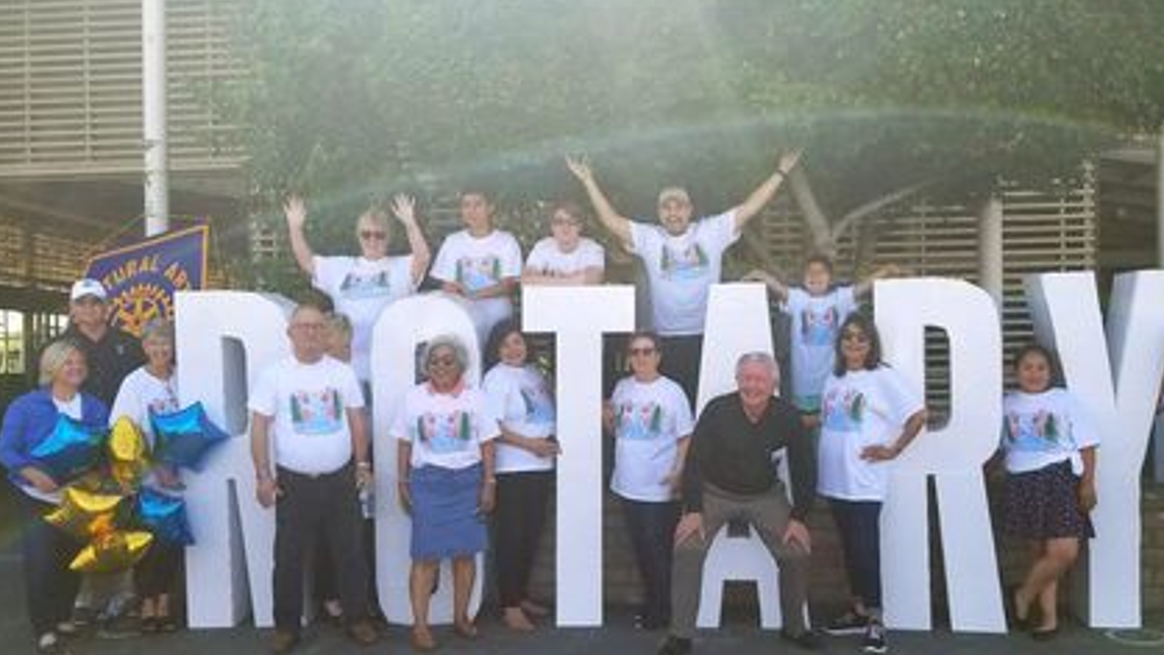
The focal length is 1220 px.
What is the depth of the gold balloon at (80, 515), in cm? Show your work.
Opposite edges: (45, 516), (117, 517)
Real span ≈ 34.6 cm
Span in the image = √((117 - 45)² + (517 - 516)²) = 72 px
Distance = focal length × real span / span in the image = 1220 × 34.6 / 72 = 586.3 cm
